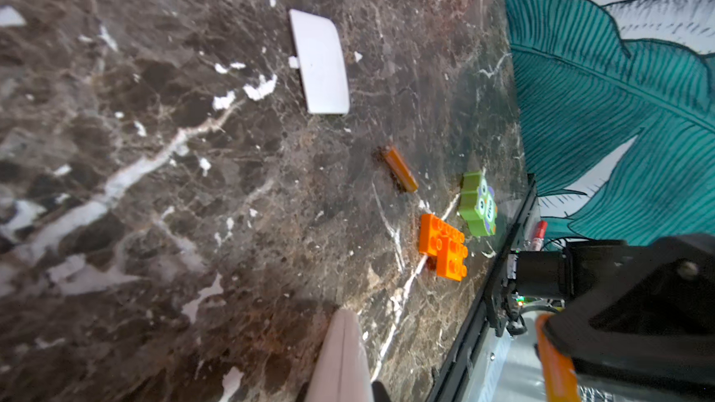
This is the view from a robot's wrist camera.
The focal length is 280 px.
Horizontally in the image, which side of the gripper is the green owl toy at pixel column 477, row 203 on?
right
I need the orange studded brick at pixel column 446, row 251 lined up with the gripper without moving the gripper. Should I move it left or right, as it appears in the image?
left
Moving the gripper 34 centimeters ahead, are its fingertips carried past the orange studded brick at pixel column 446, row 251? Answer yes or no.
yes
